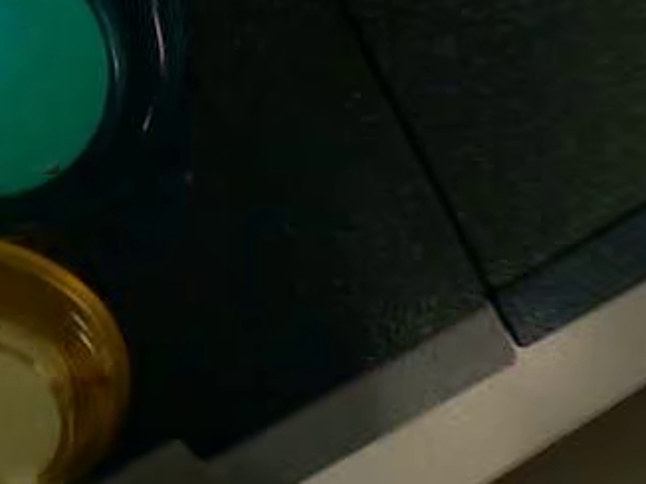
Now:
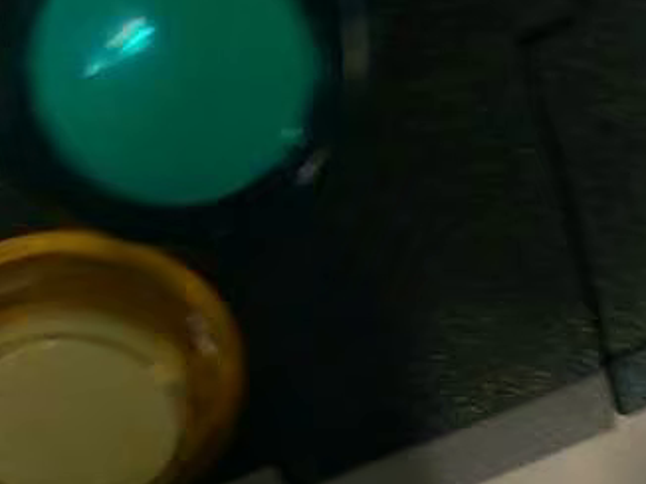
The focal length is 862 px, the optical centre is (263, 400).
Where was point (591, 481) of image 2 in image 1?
[459, 426]
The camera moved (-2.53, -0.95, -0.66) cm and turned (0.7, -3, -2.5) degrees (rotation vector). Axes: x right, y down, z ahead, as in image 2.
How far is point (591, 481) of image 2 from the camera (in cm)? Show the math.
Same point in image 1: (459, 426)
Lens distortion: small
With the camera's turn undone = (459, 426) rotated by (-0.7, 3, 2.5) degrees = (506, 447)
Shift in x = 506 - 591 = -85 px
Pixels from centre = 506 - 263 = 243 px
Depth = (focal length · move right - pixels from centre · move ahead) / shift = (862 · (-2.53) - 243 · (-0.66)) / (-85) = (-2180.86 - (-160.38)) / (-85) = -2020.48 / (-85) = 23.8 cm
